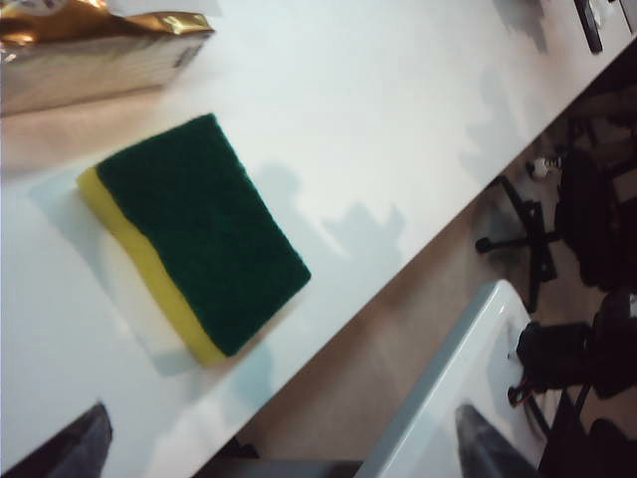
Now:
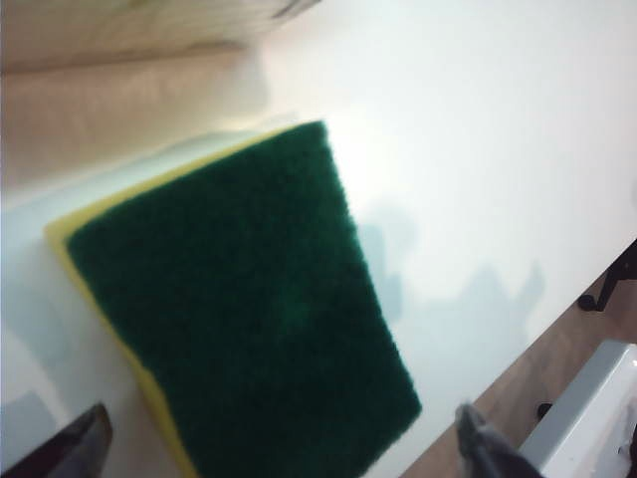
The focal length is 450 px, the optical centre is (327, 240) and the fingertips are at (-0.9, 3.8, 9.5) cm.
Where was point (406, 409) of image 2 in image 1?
[300, 274]
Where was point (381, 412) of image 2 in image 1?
[284, 274]
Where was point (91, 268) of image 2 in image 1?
[108, 179]
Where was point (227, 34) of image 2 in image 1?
[152, 78]
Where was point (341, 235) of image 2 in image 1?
[237, 173]
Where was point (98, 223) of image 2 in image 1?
[109, 159]
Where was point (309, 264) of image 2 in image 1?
[220, 188]
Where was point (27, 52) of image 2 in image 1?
[57, 93]
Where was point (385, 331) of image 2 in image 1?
[277, 228]
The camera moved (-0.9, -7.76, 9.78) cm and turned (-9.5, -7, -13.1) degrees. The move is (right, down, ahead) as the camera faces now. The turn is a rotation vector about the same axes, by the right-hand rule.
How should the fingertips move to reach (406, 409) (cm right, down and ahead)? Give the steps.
Match in image 1: (300, 274)
Lens distortion: small
With the camera's turn undone = (300, 274) rotated by (9.5, 7, 13.1) degrees = (356, 199)
Disparity in y = 199 - 409 = -210 px
Pixels from centre = 199 - 240 = -41 px
Depth = (focal length · move down - pixels from centre · move ahead) / disparity = (450 · (-7.76) - (-41) · 9.78) / (-210) = (-3492 - (-400.98)) / (-210) = -3091.02 / (-210) = 14.7 cm
Right of the camera = (x - centre x) · depth / focal length = (406 - 327) · 14.7 / 450 = 2.6 cm
Down from the camera = (y - centre y) · depth / focal length = (409 - 240) · 14.7 / 450 = 5.5 cm
Offset = (right, down, depth) - fingertips = (2.6, 5.5, 14.7) - (-0.9, 3.8, 9.5) = (3.5, 1.7, 5.2) cm
Between the fingers? no
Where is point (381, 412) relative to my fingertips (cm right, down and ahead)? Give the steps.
Match in image 1: (284, 274)
Lens distortion: small
With the camera's turn undone = (284, 274) rotated by (9.5, 7, 13.1) degrees = (341, 195)
Disparity in y = 195 - 412 = -217 px
Pixels from centre = 195 - 240 = -45 px
Depth = (focal length · move down - pixels from centre · move ahead) / disparity = (450 · (-7.76) - (-45) · 9.78) / (-217) = (-3492 - (-440.1)) / (-217) = -3051.9 / (-217) = 14.1 cm
Right of the camera = (x - centre x) · depth / focal length = (381 - 327) · 14.1 / 450 = 1.7 cm
Down from the camera = (y - centre y) · depth / focal length = (412 - 240) · 14.1 / 450 = 5.4 cm
Offset = (right, down, depth) - fingertips = (1.7, 5.4, 14.1) - (-0.9, 3.8, 9.5) = (2.6, 1.6, 4.6) cm
Between the fingers? no
